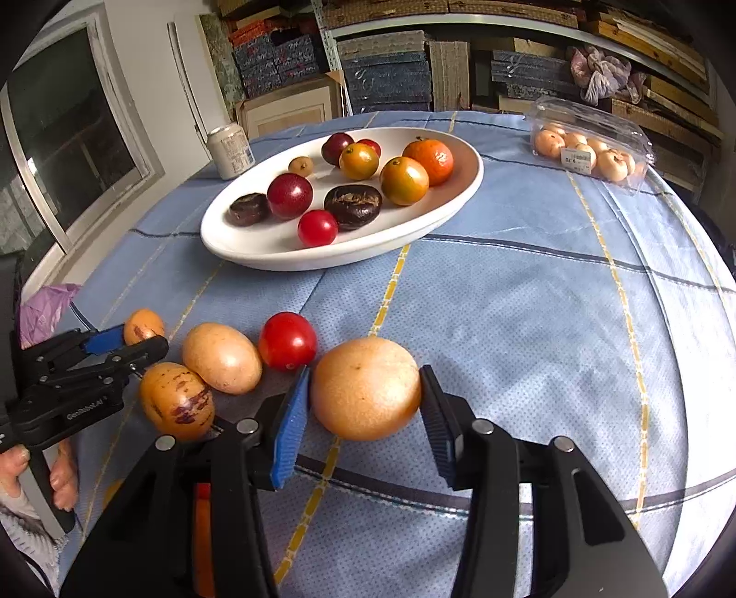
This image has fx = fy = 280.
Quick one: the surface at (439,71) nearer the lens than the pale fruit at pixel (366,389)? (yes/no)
no
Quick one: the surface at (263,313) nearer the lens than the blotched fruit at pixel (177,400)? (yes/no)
no
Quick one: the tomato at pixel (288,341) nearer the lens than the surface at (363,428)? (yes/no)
no
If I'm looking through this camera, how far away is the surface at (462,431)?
roughly 7.3 centimeters
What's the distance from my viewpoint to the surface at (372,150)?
roughly 24.7 centimeters
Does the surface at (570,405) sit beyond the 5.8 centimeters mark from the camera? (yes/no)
yes
